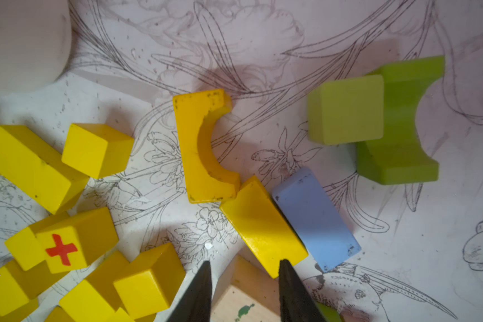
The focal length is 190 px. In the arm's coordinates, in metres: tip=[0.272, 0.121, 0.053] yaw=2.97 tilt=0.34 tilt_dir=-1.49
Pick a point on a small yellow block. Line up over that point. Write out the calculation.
Small yellow block: pixel (252, 213)
Spot straight below the gripper: (250, 239)
Offset right in the picture: about 0.001 m
Offset up in the picture: about 0.016 m
Picture right, in the arm's axes = (cos(yaw), sin(yaw)) = (cos(2.97), sin(2.97)) = (-0.985, 0.171)
Picture up, in the arm's axes = (-sin(yaw), cos(yaw)) = (-0.171, -0.985)
Move = offset right * picture right + offset up * picture up = 0.001 * (-0.985, 0.171) + 0.016 * (-0.171, -0.985) = (-0.004, -0.016) m
New position = tip + move = (0.272, 0.121) + (-0.004, -0.016) = (0.268, 0.105) m
Distance to move = sqrt((-0.004)^2 + (-0.016)^2) = 0.016 m
Lined up before the move (within 0.02 m)? 0.016 < 0.02, so yes
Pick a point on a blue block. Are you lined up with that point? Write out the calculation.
Blue block: pixel (304, 203)
Spot straight below the gripper: (250, 239)
Offset right in the picture: about 0.033 m
Offset up in the picture: about 0.024 m
Picture right, in the arm's axes = (cos(yaw), sin(yaw)) = (cos(2.97), sin(2.97)) = (-0.985, 0.171)
Picture up, in the arm's axes = (-sin(yaw), cos(yaw)) = (-0.171, -0.985)
Move = offset right * picture right + offset up * picture up = 0.033 * (-0.985, 0.171) + 0.024 * (-0.171, -0.985) = (-0.037, -0.018) m
New position = tip + move = (0.272, 0.121) + (-0.037, -0.018) = (0.235, 0.103) m
Distance to move = sqrt((-0.037)^2 + (-0.018)^2) = 0.041 m
Lined up (within 0.02 m)? 0.041 >= 0.02, so no
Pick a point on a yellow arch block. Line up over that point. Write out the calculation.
Yellow arch block: pixel (213, 184)
Spot straight below the gripper: (250, 239)
Offset right in the picture: about -0.021 m
Offset up in the picture: about 0.037 m
Picture right, in the arm's axes = (cos(yaw), sin(yaw)) = (cos(2.97), sin(2.97)) = (-0.985, 0.171)
Picture up, in the arm's axes = (-sin(yaw), cos(yaw)) = (-0.171, -0.985)
Move = offset right * picture right + offset up * picture up = -0.021 * (-0.985, 0.171) + 0.037 * (-0.171, -0.985) = (0.014, -0.040) m
New position = tip + move = (0.272, 0.121) + (0.014, -0.040) = (0.286, 0.081) m
Distance to move = sqrt(0.014^2 + (-0.040)^2) = 0.042 m
Lined up before the move (within 0.02 m)? 0.042 >= 0.02, so no
